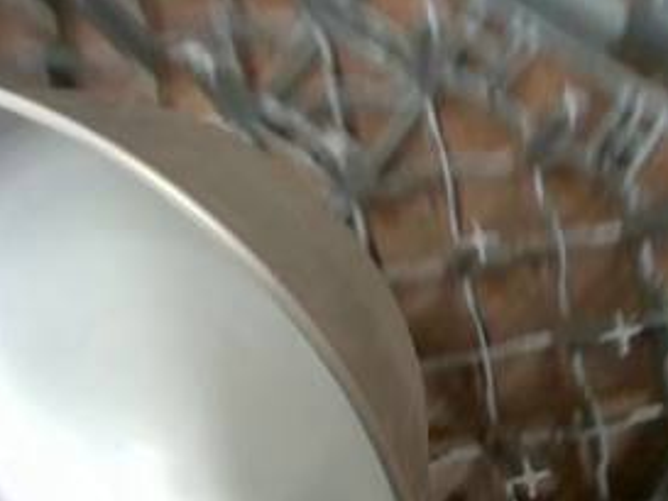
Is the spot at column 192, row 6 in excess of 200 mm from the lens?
Yep
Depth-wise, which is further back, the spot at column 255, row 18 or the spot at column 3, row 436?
spot at column 255, row 18
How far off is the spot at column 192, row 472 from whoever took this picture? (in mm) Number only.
144
